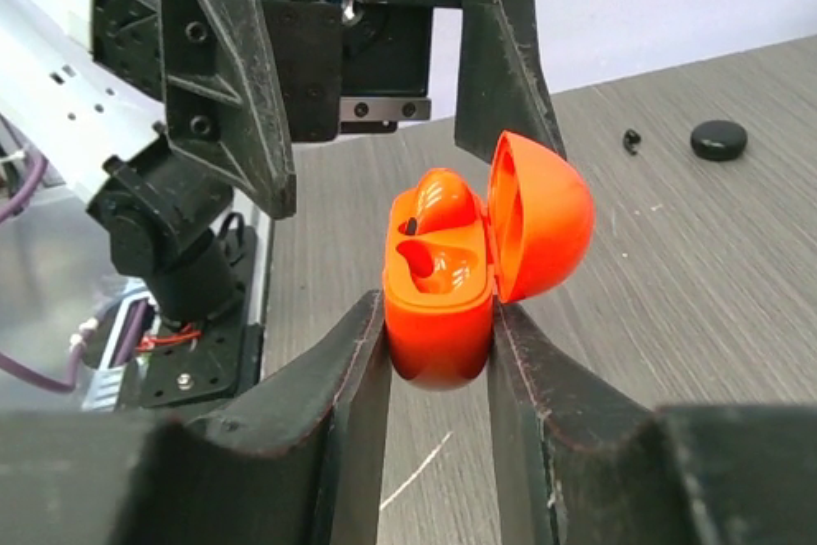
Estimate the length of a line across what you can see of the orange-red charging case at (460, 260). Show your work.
Physical size: about 4.7 cm
Opposite edges: (389, 339), (556, 155)
Size in pixels = sqrt((556 - 389)^2 + (339 - 155)^2) = 248 px
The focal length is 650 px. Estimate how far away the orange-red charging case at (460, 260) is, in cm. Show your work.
Distance = focal length * physical size / size in pixels = 650 * 4.7 / 248 = 12.3 cm
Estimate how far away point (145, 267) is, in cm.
44.3
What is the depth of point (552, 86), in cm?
79.7
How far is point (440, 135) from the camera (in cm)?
69.7
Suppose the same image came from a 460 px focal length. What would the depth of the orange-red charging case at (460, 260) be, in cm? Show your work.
Distance = focal length * physical size / size in pixels = 460 * 4.7 / 248 = 8.7 cm
